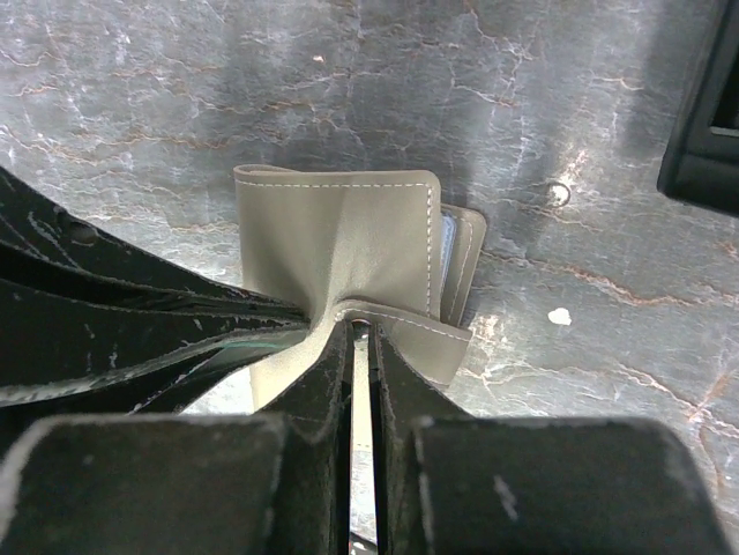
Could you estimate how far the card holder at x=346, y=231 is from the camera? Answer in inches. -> about 6 in
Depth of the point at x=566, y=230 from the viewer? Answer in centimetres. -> about 14 cm
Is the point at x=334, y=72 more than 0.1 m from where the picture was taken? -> yes
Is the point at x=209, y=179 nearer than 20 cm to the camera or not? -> yes
